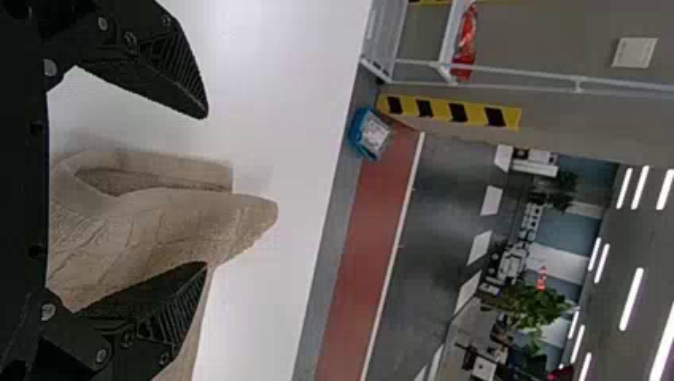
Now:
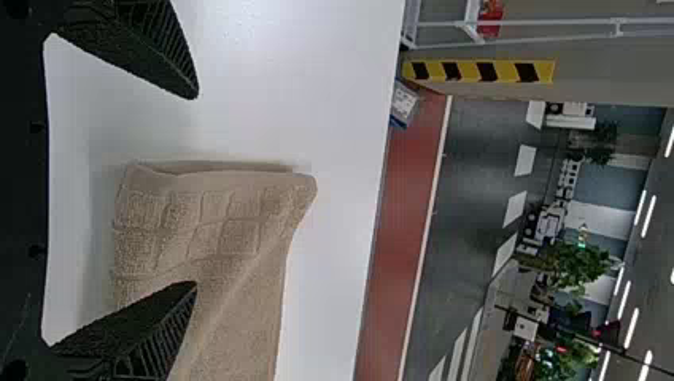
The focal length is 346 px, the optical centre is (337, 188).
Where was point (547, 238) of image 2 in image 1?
[509, 279]
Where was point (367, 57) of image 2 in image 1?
[320, 81]
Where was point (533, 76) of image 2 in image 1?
[500, 122]
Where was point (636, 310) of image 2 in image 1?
[588, 354]
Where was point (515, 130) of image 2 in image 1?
[483, 171]
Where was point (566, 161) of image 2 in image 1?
[530, 204]
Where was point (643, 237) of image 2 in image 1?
[596, 283]
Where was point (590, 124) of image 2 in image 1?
[552, 172]
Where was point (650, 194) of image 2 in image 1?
[604, 242]
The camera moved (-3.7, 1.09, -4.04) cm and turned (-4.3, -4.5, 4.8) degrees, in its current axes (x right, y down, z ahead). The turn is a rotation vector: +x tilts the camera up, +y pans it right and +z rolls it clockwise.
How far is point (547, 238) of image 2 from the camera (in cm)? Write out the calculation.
Match in image 1: (509, 279)
Lens distortion: small
Without the rotation = (509, 279) rotated by (4.3, 4.5, -4.8) degrees = (548, 239)
Parallax in x = 548 - 547 = 1 px, too small to triangulate
Depth ~ 827.1 cm
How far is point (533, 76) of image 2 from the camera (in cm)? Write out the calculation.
Match in image 1: (500, 122)
Lens distortion: small
Without the rotation = (500, 122) rotated by (4.3, 4.5, -4.8) degrees = (530, 76)
Parallax in x = 530 - 533 = -3 px, too small to triangulate
Depth ~ 168.0 cm
